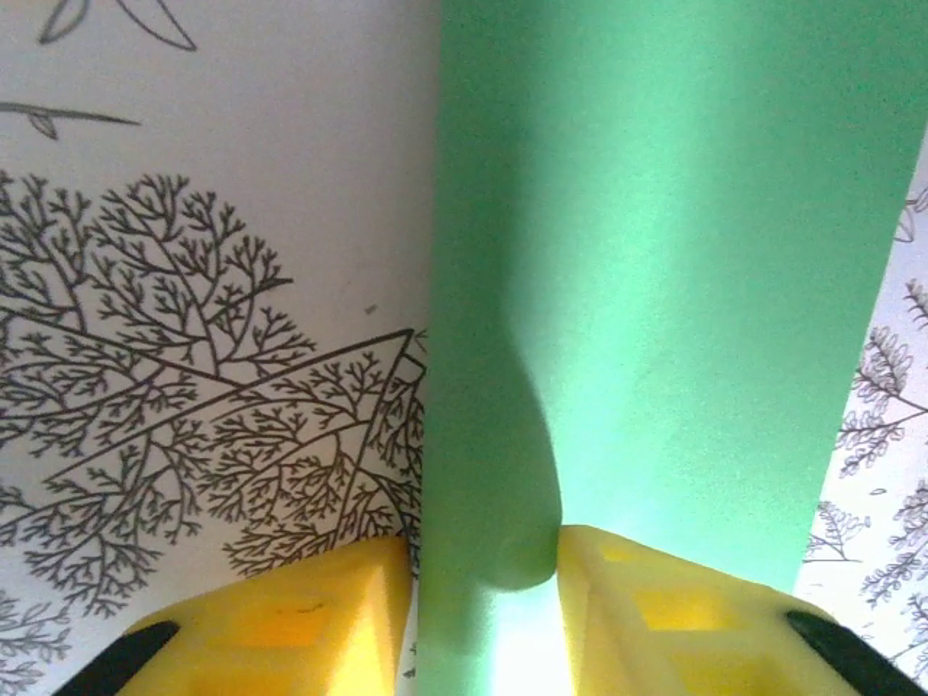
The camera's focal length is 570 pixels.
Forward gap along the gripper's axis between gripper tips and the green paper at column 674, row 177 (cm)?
1.7cm
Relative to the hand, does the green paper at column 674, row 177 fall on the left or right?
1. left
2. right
2. right
